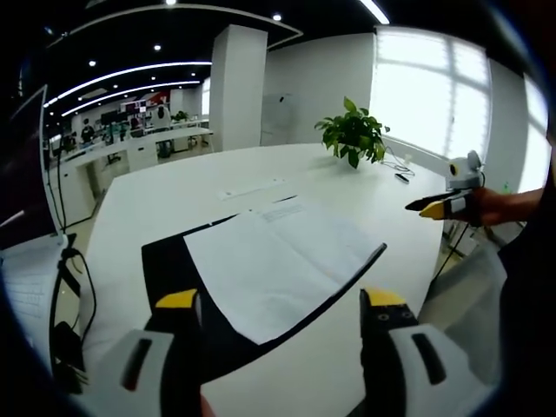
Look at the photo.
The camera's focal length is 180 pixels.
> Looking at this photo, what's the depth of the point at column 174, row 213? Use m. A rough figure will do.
~0.46 m
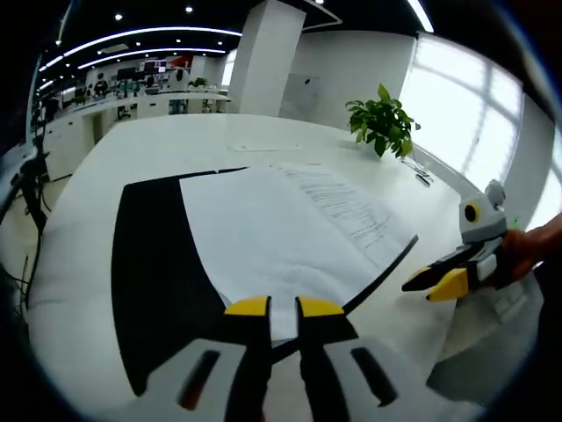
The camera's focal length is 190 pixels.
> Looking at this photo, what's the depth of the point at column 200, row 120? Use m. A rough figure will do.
~0.68 m
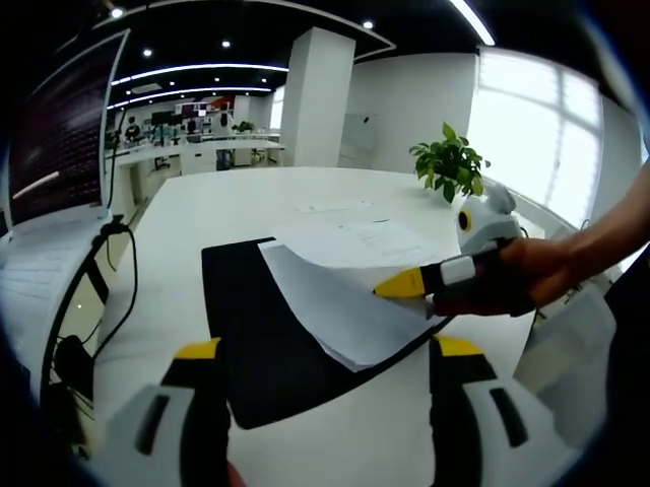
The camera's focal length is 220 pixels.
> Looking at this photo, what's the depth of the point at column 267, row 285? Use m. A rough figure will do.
~0.31 m
